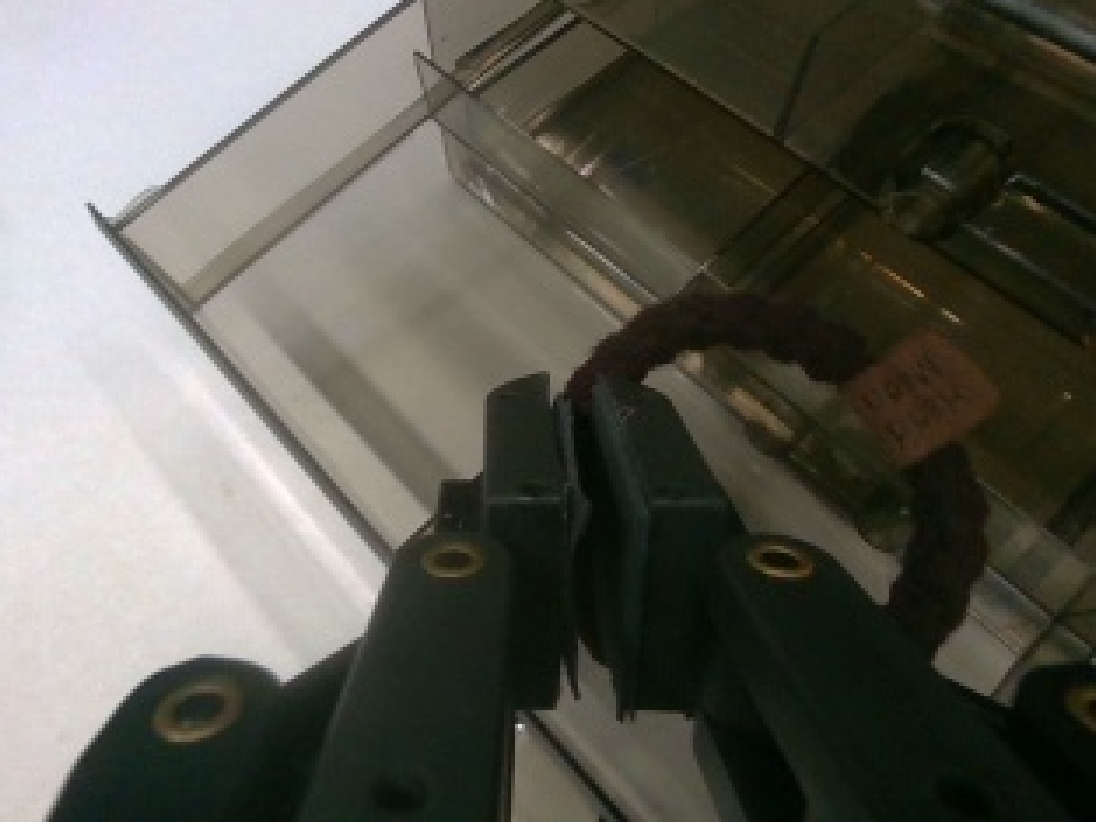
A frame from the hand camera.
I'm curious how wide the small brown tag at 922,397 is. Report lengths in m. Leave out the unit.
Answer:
0.013
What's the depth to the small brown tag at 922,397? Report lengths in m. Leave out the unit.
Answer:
0.087
